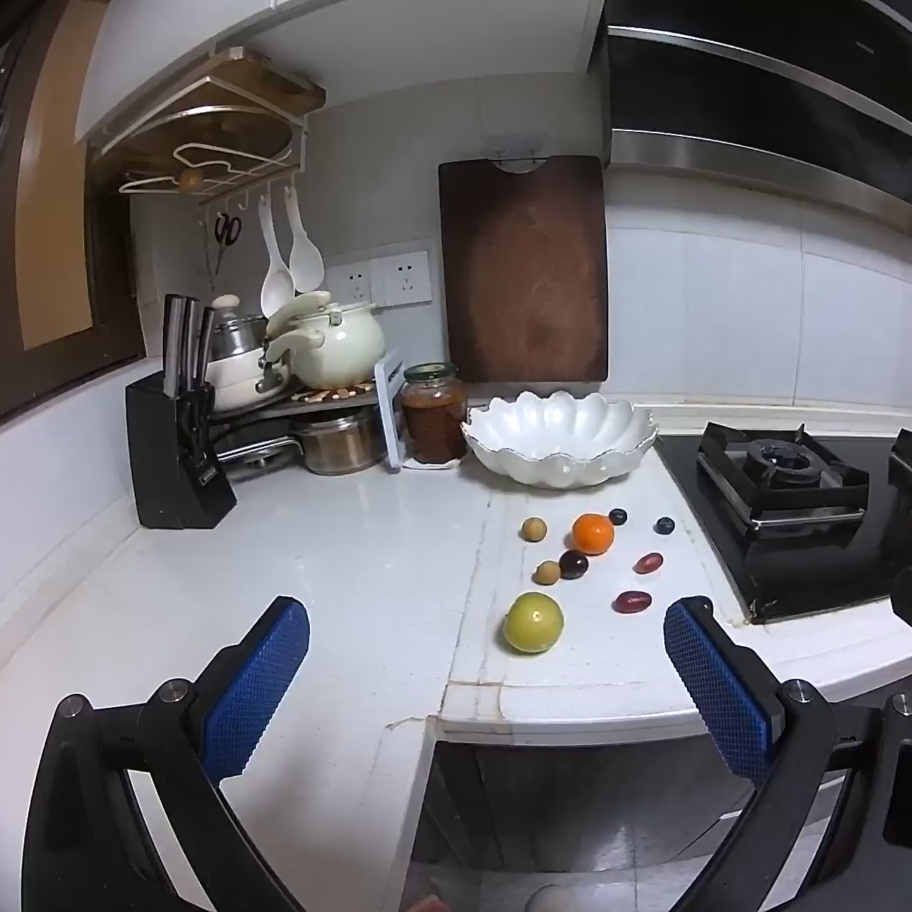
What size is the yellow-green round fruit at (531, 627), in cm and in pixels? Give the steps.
Real size ≈ 4.7 cm
Endpoints: (519, 650), (549, 596)
Size in pixels = sqrt((549 - 519)^2 + (650 - 596)^2) = 62 px
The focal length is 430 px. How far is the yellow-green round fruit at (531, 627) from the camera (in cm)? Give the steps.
Depth = focal length * real size / size in pixels = 430 * 4.7 / 62 = 32.6 cm
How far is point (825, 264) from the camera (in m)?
0.566
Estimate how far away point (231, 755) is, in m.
0.062
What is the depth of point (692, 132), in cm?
42.5
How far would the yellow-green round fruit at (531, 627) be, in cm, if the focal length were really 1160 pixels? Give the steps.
Depth = focal length * real size / size in pixels = 1160 * 4.7 / 62 = 87.9 cm
